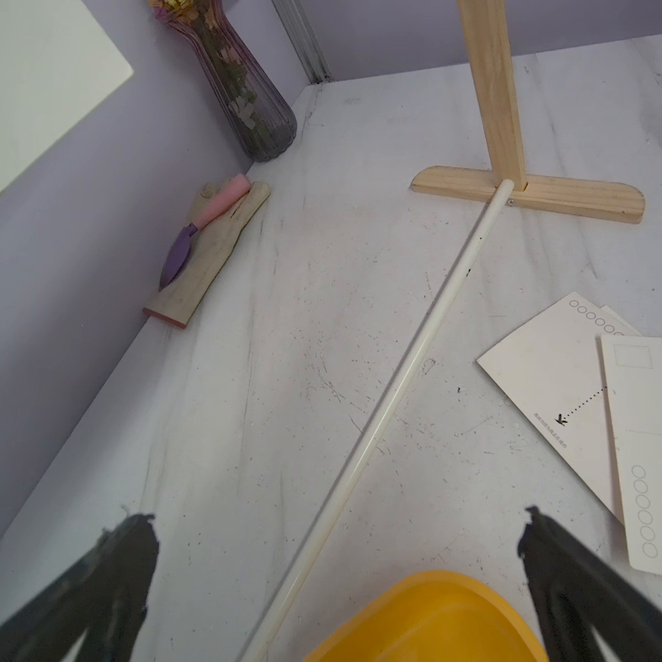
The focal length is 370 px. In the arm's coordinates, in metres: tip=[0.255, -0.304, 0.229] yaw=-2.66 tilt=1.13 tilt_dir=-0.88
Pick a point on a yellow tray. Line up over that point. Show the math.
Yellow tray: pixel (439, 619)
Spot straight below the gripper: (456, 573)
Offset right in the picture ≈ -0.025 m
Offset up in the picture ≈ -0.020 m
Picture right, in the arm's axes = (cos(yaw), sin(yaw)) = (cos(-2.66), sin(-2.66)) = (-0.886, -0.463)
Picture up, in the arm's axes = (-sin(yaw), cos(yaw)) = (0.463, -0.886)
Move = offset right × picture right + offset up × picture up = -0.025 × (-0.886, -0.463) + (-0.020) × (0.463, -0.886) = (0.013, 0.029) m
Target = tip + move = (0.255, -0.304) + (0.013, 0.029) = (0.268, -0.275) m
Distance to move = √(0.013² + 0.029²) = 0.032 m
Lined up to begin with (within 0.02 m)? 0.032 ≥ 0.02, so no
